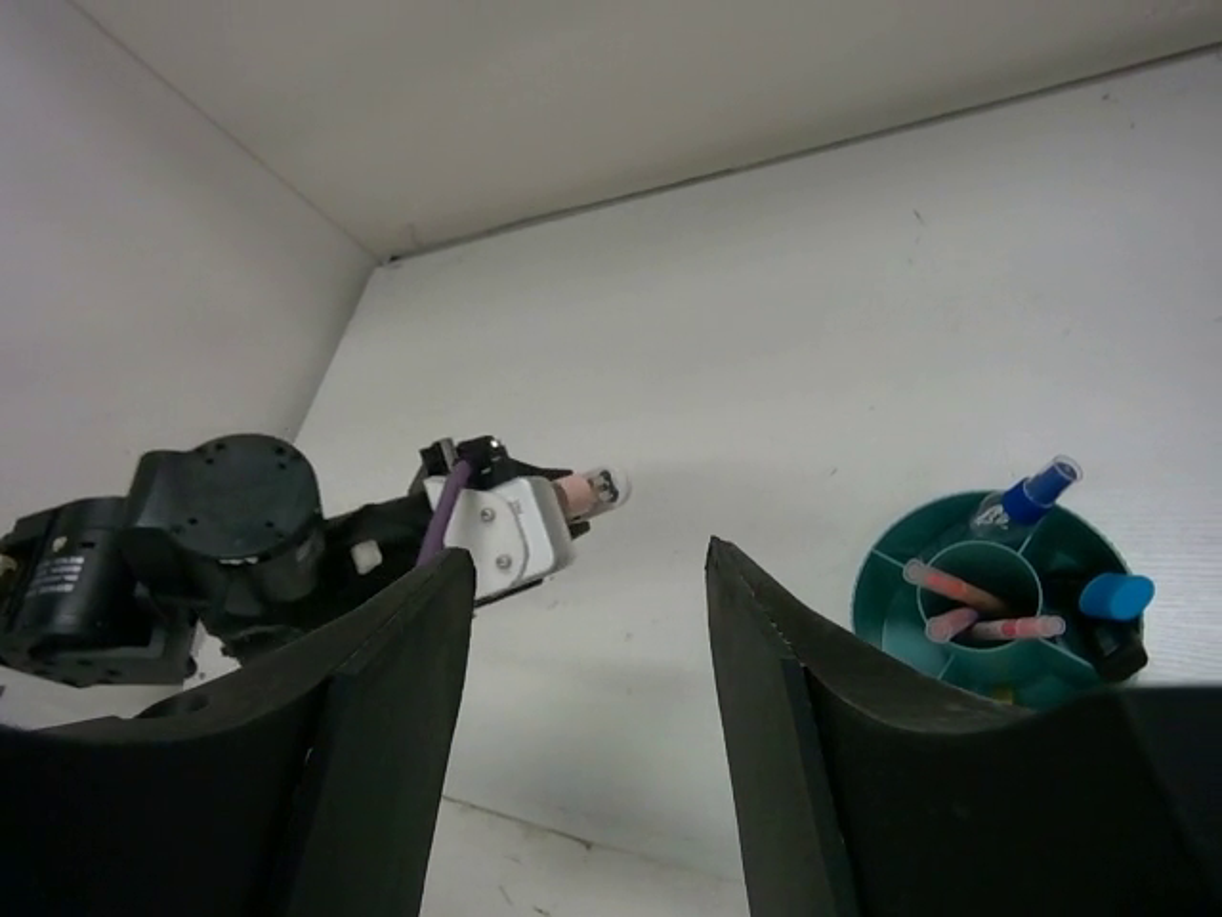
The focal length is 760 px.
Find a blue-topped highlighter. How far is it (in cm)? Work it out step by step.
Position in the image: (1116, 598)
Opposite edges: (1113, 622), (1119, 574)
Size in pixels = sqrt((1119 - 1113)**2 + (622 - 574)**2) = 48 px
Actual size ~ 2.5 cm
Distance from the camera = focal length * actual size / size in pixels = 760 * 2.5 / 48 = 39.6 cm
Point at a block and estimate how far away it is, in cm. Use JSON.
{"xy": [596, 493], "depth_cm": 42.8}
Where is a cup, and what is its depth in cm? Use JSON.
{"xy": [883, 583], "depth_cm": 47.1}
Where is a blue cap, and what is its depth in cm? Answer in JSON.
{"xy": [1032, 493], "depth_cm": 41.0}
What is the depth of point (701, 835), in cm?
53.3
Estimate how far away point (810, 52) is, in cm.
72.2
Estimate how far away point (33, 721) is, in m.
0.840
